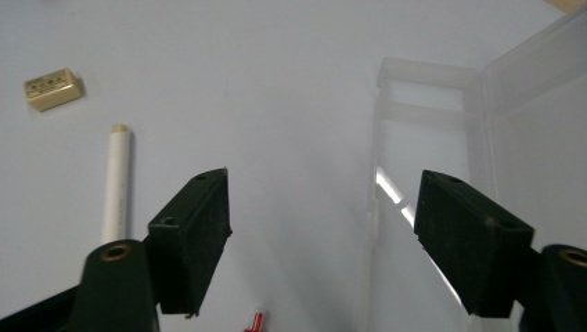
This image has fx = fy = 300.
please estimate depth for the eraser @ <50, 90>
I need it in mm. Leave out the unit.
222
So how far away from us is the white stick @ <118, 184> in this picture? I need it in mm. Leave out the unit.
193
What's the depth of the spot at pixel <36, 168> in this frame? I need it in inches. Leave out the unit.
8.1
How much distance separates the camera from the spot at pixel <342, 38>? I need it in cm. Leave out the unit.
26.5
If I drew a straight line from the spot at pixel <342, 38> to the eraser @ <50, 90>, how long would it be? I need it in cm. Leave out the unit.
23.5
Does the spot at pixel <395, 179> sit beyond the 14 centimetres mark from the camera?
Yes.
